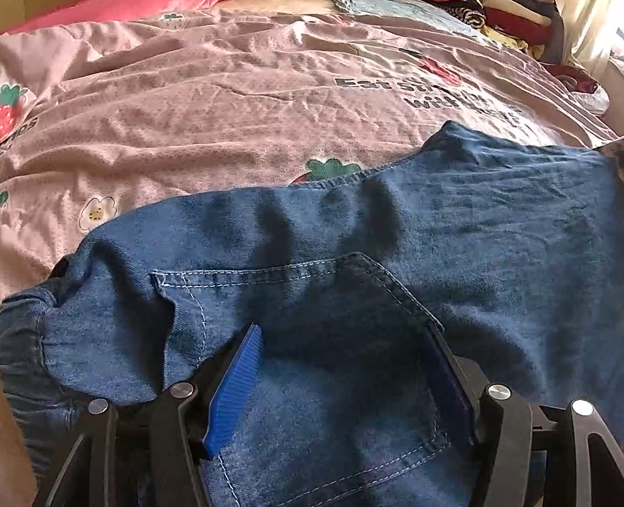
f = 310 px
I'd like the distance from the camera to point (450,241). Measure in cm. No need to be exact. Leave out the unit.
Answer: 13
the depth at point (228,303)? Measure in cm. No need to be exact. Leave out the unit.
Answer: 11
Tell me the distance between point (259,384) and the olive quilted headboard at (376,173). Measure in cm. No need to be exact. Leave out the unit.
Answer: olive quilted headboard not found
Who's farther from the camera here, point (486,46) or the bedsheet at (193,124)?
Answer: point (486,46)
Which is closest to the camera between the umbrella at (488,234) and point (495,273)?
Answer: not in frame
